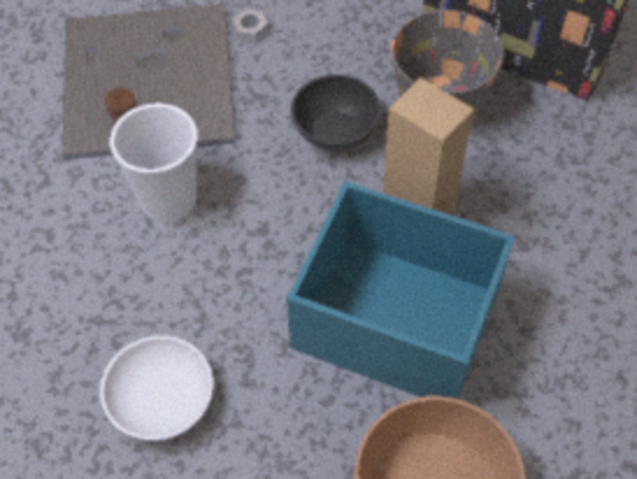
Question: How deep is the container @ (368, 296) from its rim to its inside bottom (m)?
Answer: 0.084 m

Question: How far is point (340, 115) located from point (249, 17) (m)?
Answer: 0.157 m

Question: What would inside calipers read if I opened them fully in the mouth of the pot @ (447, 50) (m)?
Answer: 0.099 m

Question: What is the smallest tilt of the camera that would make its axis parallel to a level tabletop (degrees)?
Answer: 57°

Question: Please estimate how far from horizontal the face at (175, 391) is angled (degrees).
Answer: 1°

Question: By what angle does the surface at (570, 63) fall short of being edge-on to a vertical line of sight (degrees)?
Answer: 0°

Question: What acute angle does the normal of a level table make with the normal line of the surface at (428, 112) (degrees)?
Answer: 1°

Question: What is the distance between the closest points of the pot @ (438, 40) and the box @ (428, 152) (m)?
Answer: 0.051 m

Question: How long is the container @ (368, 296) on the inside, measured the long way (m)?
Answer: 0.138 m

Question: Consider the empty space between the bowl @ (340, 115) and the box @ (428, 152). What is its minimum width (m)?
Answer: 0.051 m

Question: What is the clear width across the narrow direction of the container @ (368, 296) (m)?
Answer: 0.113 m

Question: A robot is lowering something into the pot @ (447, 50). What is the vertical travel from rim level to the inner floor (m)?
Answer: 0.076 m

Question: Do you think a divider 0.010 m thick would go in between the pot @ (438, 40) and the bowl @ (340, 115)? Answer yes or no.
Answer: yes

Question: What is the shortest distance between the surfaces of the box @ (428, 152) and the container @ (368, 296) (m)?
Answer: 0.024 m

